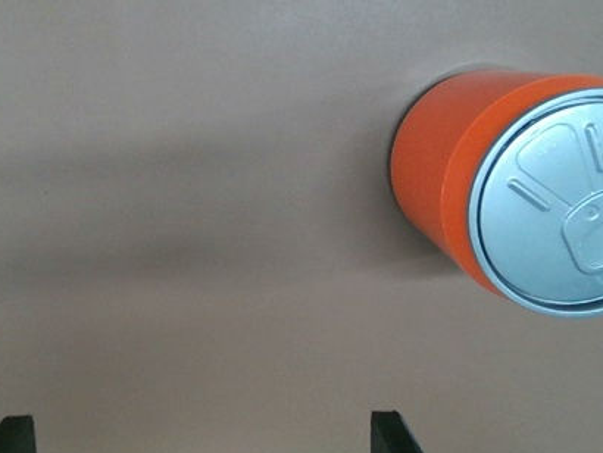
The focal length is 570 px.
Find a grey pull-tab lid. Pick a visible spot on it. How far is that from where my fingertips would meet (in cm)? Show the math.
Where the fingertips would meet: pixel (204, 421), depth ≈ 16.4 cm
Grey pull-tab lid: pixel (586, 211), depth ≈ 39.5 cm
Ahead = object depth - fingertip depth = 39.5 - 16.4 = 23.1 cm
Right of the fingertips ≈ 25.1 cm
Down from the fingertips ≈ -6.2 cm
Straight-line distance = sqrt(ahead^2 + right^2 + down^2) = sqrt(23.1^2 + 25.1^2 + (-6.2)^2) = 34.7 cm
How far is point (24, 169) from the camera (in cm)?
60.6
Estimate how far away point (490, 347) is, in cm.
64.2
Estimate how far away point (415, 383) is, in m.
0.66
